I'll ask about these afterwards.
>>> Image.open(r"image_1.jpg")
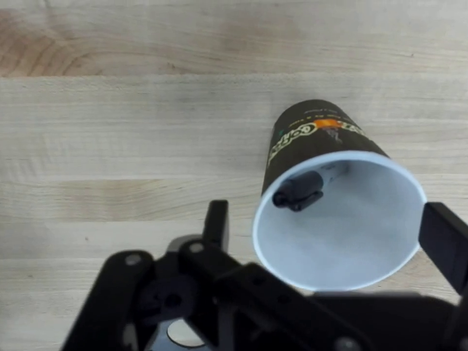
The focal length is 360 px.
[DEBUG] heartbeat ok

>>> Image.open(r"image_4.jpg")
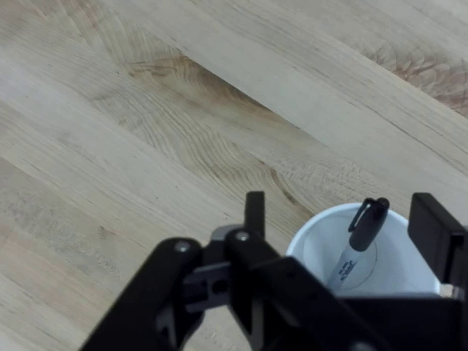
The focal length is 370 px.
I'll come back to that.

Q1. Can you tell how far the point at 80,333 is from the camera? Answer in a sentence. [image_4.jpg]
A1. I'd say 34.7 centimeters.

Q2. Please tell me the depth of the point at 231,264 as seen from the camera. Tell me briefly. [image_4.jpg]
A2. Around 11.4 centimeters.

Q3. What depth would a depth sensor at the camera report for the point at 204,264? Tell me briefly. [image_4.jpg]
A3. Somewhere near 11.7 centimeters.

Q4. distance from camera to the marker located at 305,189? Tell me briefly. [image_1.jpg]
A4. Somewhere near 16.7 centimeters.

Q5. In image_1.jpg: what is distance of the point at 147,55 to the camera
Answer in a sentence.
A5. It's roughly 24.4 centimeters from the lens.

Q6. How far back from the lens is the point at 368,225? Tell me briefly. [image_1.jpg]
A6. 20.5 centimeters from the camera.

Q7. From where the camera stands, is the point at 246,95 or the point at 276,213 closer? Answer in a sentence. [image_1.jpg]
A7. Pretty sure it's the point at 276,213.

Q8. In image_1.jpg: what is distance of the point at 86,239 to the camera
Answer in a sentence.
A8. That's 33.3 centimeters.

